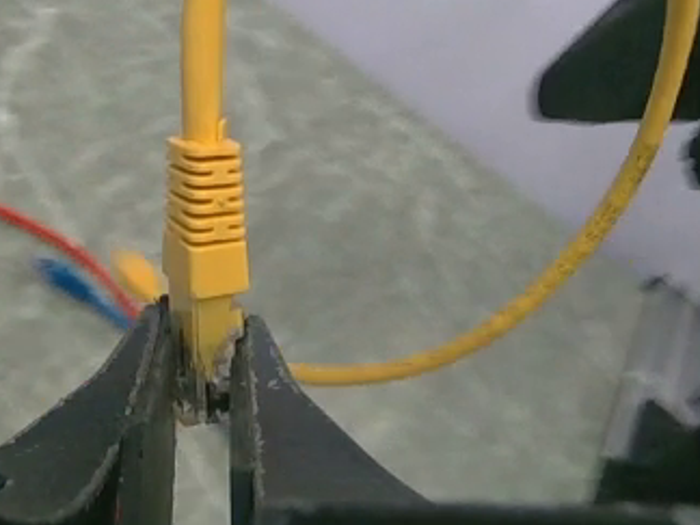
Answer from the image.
Q: How big is the depth gap between the point at column 16, row 20 and the point at column 238, row 199?
(A) 46.2 centimetres (B) 79.0 centimetres
A: A
Q: Need depth of the point at column 292, row 132 from the camera.
(A) 11.3 centimetres (B) 37.0 centimetres (C) 20.5 centimetres (D) 66.8 centimetres
A: D
Q: does the camera sit more than 200 centimetres from the point at column 482, row 227
(A) Yes (B) No
A: B
Q: Give me the range from the camera to the point at column 377, row 454.
(A) 48.5 centimetres (B) 28.4 centimetres
A: A
